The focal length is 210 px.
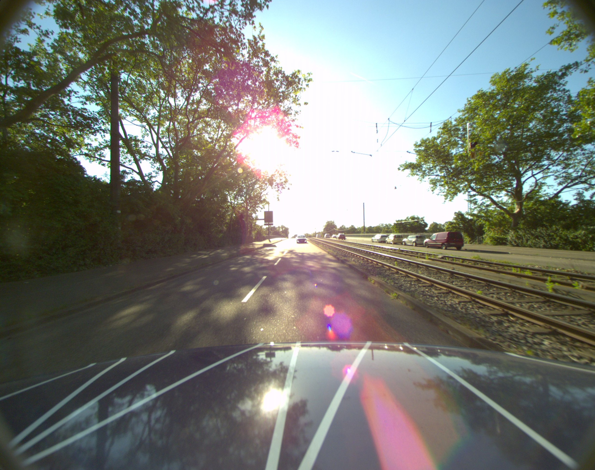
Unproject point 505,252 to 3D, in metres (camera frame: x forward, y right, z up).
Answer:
(16.62, 16.42, -1.22)

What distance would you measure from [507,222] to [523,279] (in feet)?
69.1

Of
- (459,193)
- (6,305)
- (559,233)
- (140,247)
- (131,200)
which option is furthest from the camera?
(459,193)

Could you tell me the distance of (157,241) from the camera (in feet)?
43.8

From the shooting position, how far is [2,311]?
470cm

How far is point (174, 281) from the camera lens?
8090mm

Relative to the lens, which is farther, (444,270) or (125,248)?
(125,248)

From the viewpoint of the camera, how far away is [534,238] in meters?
18.1

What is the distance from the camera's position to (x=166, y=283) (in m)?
7.61

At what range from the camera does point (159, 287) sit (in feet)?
23.6

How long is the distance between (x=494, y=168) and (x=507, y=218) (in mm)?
6653

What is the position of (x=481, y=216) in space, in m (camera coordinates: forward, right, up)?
(23.31, 20.40, 2.26)

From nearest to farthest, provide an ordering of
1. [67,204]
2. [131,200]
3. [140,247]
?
[67,204]
[131,200]
[140,247]

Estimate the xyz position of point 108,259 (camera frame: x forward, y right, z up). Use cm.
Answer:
(1025, -934, -107)

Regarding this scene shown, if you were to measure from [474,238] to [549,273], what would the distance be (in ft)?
83.1

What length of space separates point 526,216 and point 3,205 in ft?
108

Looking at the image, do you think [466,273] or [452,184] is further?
[452,184]

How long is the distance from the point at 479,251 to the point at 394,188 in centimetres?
1205

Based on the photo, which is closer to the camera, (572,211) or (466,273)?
(466,273)

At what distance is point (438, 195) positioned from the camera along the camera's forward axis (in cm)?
2483

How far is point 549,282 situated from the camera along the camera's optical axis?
6547mm

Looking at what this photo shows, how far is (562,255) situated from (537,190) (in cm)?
1306

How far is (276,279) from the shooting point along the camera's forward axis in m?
7.90
